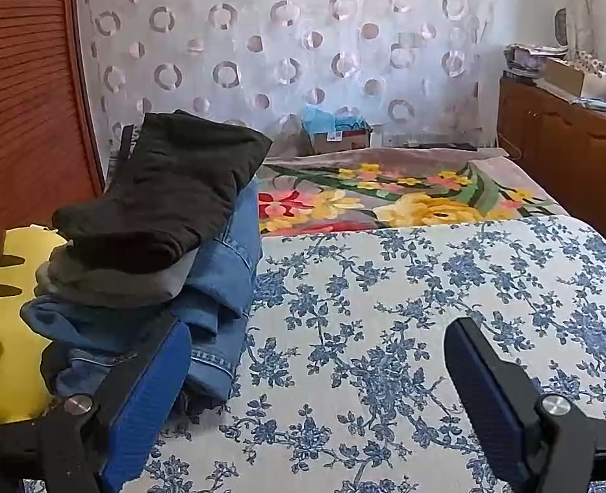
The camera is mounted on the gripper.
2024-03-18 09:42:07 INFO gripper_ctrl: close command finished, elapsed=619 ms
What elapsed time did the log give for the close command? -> 619 ms
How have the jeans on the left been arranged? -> folded and stacked
Identify whichever of the blue-and-white floral bedspread at (391,337) and the point at (296,68) lies farther from the camera. -> The point at (296,68), I'd say.
distance camera the point at (392,170) -> Maybe 1.40 m.
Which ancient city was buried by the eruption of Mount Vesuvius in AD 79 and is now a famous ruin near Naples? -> Pompeii
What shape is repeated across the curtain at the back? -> circles
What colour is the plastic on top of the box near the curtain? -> light blue
